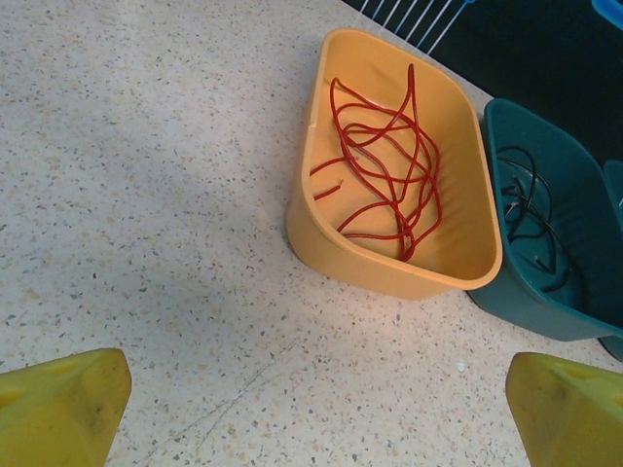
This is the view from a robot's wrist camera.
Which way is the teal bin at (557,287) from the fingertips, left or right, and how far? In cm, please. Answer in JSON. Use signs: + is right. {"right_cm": 24.4}
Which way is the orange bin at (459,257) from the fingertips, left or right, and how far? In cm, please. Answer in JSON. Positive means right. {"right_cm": 11.6}
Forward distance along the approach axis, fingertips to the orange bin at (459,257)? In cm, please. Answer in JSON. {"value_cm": 20.1}
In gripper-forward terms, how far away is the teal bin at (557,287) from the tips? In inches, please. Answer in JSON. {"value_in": 9.9}
